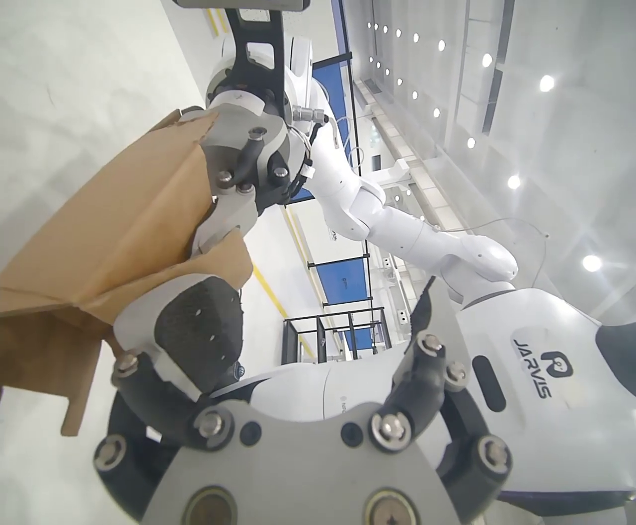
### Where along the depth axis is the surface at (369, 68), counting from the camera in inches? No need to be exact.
about 244 inches

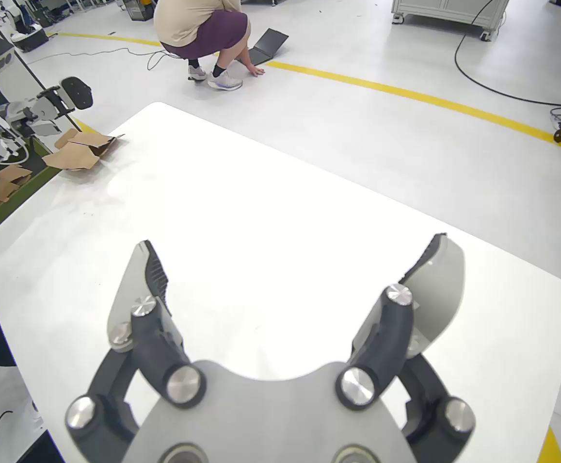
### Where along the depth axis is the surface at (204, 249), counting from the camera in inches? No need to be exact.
about 16 inches

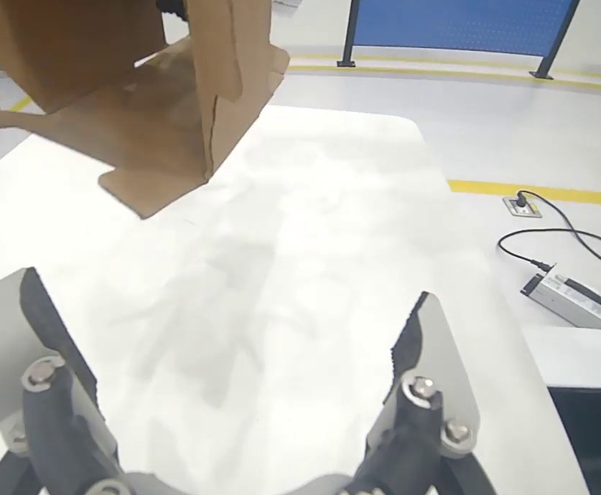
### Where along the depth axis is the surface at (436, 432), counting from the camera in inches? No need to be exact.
about 3 inches

